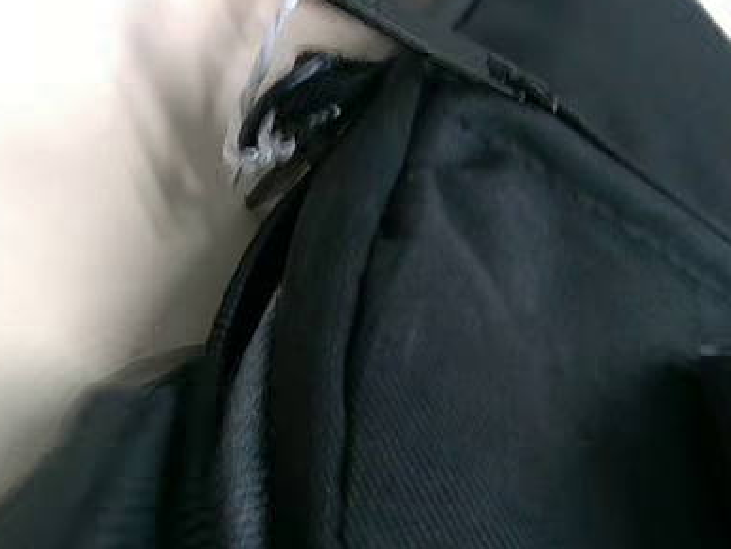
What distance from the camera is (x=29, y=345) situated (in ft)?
0.300

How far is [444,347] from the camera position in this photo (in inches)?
3.26

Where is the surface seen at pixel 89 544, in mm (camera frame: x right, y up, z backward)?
(-22, -22, -61)

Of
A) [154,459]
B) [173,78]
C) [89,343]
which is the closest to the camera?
[154,459]

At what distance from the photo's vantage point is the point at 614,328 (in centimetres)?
10.8

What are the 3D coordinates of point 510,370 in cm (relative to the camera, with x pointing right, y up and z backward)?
(1.7, -1.1, -8.8)

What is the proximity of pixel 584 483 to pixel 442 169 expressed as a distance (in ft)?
0.145

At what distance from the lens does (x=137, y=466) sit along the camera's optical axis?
66 mm

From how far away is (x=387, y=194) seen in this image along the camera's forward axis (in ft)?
0.297

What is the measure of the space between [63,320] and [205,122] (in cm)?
4.9

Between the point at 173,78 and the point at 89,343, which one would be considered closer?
the point at 89,343

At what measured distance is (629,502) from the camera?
0.289 feet

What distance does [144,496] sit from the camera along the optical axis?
6.6 centimetres

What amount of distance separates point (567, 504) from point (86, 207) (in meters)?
0.076

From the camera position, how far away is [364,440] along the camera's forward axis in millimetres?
71

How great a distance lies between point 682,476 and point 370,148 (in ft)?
0.190

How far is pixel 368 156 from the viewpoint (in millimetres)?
93

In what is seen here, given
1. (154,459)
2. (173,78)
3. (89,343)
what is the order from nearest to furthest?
(154,459) → (89,343) → (173,78)

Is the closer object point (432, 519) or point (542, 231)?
point (432, 519)

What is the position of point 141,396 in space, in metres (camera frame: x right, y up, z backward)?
(-0.022, -0.012, -0.073)

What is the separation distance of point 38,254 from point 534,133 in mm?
75

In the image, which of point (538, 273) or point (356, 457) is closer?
point (356, 457)

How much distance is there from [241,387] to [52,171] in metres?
0.053
